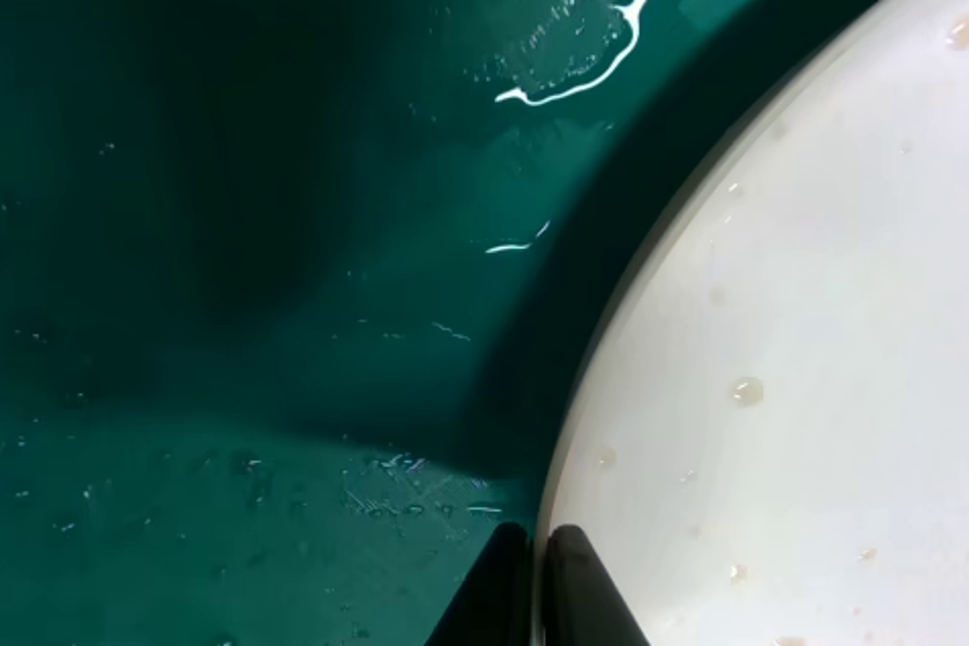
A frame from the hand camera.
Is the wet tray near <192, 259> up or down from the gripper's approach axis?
up
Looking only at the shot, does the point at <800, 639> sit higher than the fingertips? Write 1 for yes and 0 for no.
0
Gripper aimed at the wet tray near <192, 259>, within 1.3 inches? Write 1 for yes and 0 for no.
0
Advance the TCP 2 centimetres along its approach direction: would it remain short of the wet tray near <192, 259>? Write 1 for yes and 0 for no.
0
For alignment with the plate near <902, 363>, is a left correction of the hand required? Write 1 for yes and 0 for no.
0
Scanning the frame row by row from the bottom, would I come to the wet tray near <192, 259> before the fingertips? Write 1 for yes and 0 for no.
0
